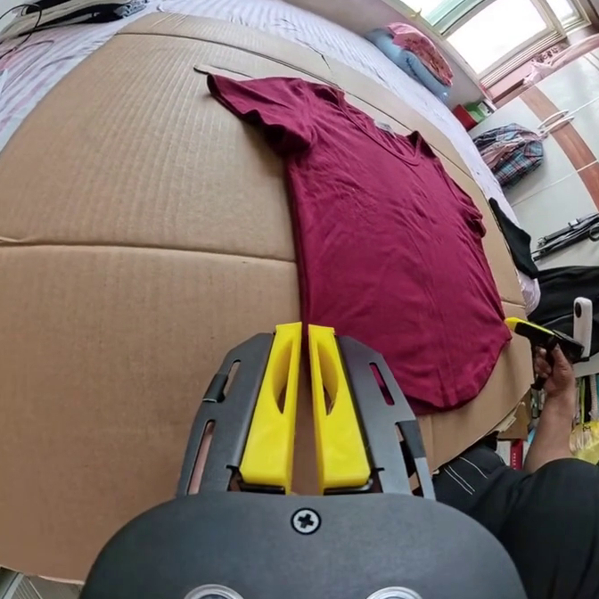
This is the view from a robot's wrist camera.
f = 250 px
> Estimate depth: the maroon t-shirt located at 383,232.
Approximately 358 millimetres.
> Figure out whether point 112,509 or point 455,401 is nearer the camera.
Point 112,509.
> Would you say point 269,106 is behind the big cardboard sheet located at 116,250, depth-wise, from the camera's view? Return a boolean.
True
